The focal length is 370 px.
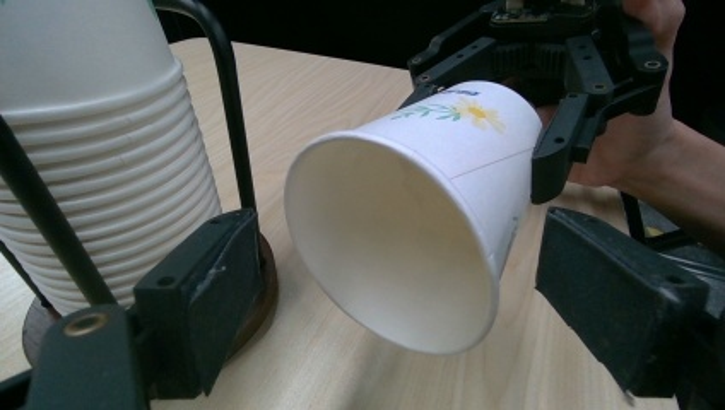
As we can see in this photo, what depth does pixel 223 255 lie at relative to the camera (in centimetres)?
7.5

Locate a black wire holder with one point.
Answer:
(226,110)

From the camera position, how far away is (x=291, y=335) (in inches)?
6.73

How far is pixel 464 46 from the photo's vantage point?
0.202 metres

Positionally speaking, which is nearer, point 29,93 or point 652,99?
point 29,93

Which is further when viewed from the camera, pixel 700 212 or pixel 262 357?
pixel 700 212

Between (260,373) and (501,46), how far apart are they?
192 millimetres

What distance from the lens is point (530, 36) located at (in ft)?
0.596

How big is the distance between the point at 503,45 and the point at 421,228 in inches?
5.43

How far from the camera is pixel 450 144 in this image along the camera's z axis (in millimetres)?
91

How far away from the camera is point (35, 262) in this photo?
123mm

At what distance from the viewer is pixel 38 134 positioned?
94 millimetres

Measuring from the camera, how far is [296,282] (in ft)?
0.645

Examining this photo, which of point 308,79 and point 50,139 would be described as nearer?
point 50,139

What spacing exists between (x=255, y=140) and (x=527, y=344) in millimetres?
256

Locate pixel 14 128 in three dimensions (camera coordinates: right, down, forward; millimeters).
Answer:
(-87, -19, 92)

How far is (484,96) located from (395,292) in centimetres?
7.1

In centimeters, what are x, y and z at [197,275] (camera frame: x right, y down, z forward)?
(-3.0, 1.3, 6.7)
